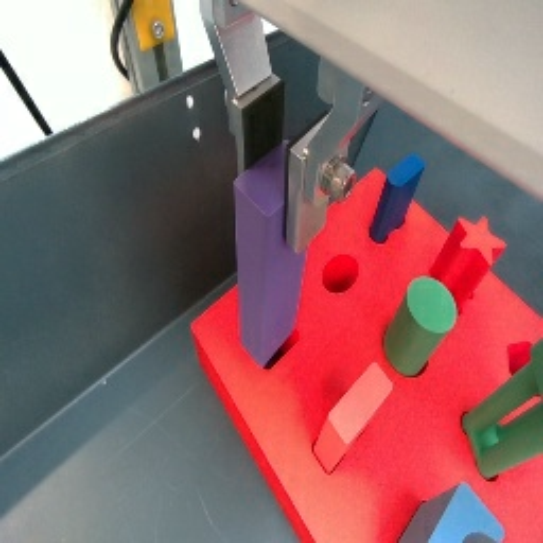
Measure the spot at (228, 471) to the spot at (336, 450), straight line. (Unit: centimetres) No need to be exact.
11
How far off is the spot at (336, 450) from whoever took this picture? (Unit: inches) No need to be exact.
7
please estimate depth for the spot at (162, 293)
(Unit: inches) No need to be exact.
12
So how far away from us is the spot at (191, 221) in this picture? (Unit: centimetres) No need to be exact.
29
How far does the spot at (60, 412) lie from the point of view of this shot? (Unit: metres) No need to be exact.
0.27
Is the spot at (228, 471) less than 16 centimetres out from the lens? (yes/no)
No.
